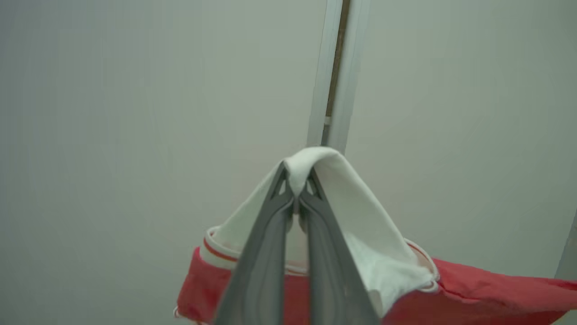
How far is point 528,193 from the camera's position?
0.565m

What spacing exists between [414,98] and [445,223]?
12.32 inches

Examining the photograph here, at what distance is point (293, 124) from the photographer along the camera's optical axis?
391mm

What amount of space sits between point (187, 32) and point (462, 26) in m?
0.522

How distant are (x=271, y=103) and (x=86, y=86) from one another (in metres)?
0.284

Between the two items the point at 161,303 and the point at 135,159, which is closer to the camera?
the point at 135,159

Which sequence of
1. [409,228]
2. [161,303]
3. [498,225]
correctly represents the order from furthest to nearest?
1. [498,225]
2. [409,228]
3. [161,303]

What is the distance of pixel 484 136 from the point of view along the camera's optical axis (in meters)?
0.497

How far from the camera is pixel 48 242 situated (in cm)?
33.1

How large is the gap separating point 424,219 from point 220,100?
0.506 meters

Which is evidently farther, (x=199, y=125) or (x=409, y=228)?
(x=409, y=228)

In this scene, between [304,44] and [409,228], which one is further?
[409,228]

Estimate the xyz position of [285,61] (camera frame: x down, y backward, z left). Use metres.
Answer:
(-0.155, -0.366, 0.005)

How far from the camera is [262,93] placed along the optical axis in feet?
1.209

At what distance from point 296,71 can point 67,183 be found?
41.2 centimetres

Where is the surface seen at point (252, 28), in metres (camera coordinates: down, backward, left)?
(-0.197, -0.343, 0.057)

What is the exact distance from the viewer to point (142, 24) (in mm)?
314

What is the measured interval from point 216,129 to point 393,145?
0.345 m

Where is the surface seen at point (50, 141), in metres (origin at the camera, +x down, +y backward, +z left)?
(-0.018, -0.315, 0.363)

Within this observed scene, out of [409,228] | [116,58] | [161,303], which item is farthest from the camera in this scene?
[409,228]

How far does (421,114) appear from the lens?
449mm

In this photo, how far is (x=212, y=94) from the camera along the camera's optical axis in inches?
13.77

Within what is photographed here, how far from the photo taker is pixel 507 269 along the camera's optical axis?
0.598 m
